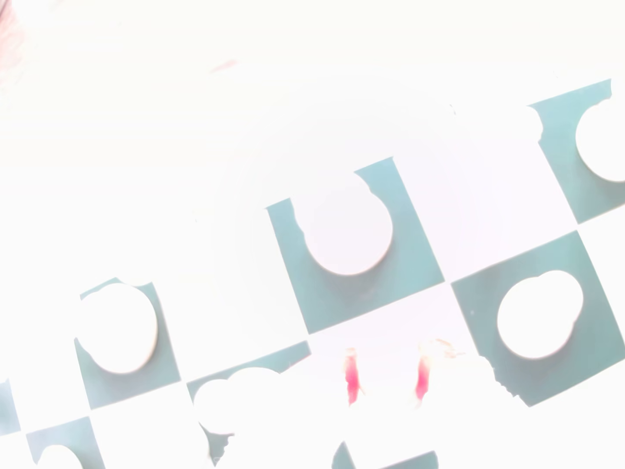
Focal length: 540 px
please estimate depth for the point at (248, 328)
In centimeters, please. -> 13.9
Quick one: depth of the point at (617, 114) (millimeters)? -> 117
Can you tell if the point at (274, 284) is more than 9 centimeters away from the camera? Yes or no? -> Yes.
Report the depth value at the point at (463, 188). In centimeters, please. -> 13.6
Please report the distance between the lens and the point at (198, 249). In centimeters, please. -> 14.9
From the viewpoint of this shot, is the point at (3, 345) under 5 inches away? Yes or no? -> No.
